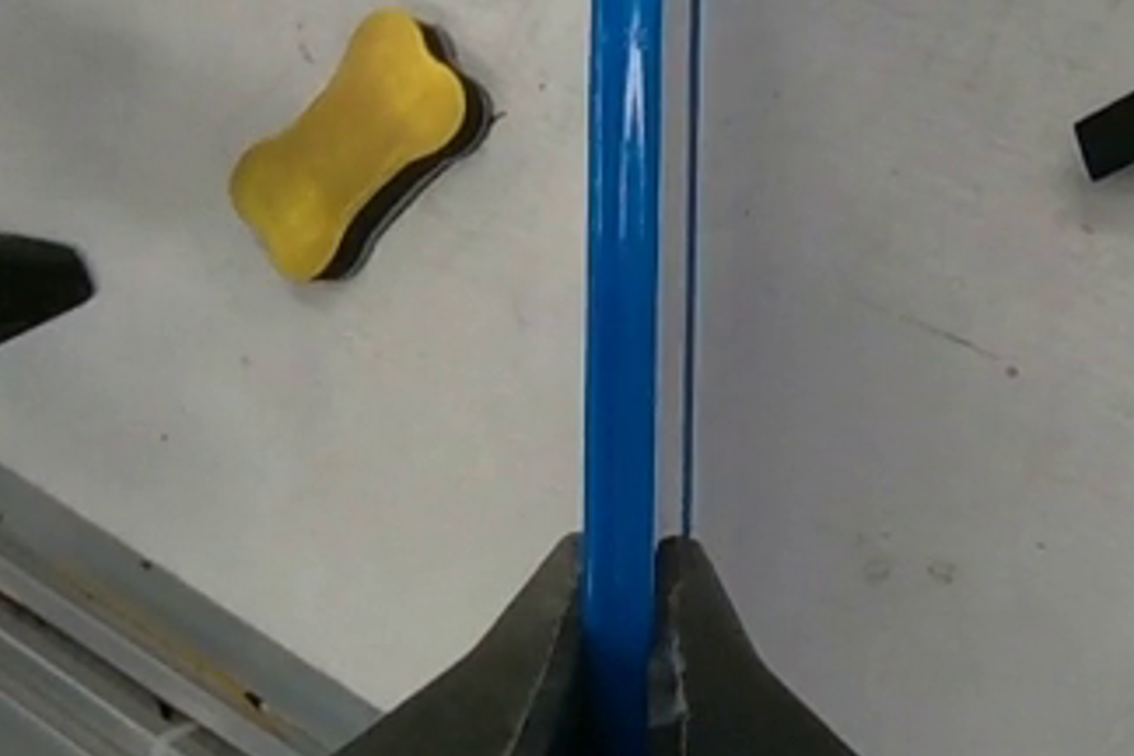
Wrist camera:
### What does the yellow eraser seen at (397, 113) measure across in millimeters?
around 34 millimeters

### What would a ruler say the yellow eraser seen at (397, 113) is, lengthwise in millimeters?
around 72 millimeters

